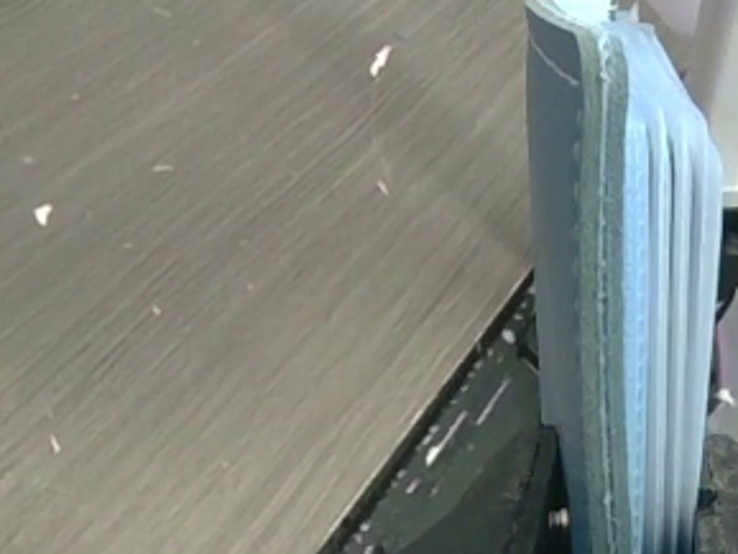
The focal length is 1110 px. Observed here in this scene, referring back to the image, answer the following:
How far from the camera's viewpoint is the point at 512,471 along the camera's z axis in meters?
0.12

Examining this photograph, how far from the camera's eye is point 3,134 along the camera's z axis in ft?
1.77

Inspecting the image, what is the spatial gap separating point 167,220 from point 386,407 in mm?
139

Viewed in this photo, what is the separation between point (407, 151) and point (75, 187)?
194 mm

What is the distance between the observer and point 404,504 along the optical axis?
0.56 m

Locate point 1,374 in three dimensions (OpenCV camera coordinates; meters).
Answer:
(-0.143, 0.040, 0.491)

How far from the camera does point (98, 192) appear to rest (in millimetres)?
549

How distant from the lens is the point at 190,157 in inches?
22.97

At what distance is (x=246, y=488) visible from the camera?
0.52 meters

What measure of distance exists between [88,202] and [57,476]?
0.426 feet

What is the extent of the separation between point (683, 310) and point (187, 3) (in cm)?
55.8

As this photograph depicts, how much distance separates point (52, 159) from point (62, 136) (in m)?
0.01

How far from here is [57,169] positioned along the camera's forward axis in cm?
54.5

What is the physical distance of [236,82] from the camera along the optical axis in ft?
2.03

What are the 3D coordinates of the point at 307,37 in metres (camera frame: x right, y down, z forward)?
(-0.031, -0.137, 0.660)

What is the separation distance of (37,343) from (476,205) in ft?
0.89

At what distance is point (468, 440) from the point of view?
0.59m

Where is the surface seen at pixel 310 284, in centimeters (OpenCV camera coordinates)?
(-2.6, 0.4, 58.5)
